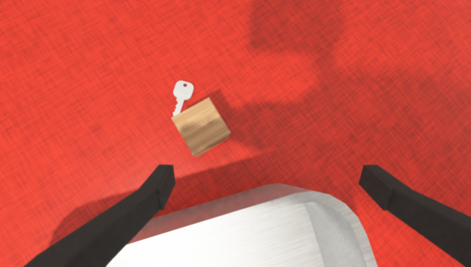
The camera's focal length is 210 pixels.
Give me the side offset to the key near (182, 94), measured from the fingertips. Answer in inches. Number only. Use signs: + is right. -2.9
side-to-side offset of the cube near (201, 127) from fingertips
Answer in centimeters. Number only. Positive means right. -4.7
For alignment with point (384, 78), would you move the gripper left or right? right
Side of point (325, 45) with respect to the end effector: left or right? right
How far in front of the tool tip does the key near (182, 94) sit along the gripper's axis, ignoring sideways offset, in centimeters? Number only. 11.5
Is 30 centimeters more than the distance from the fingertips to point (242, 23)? yes
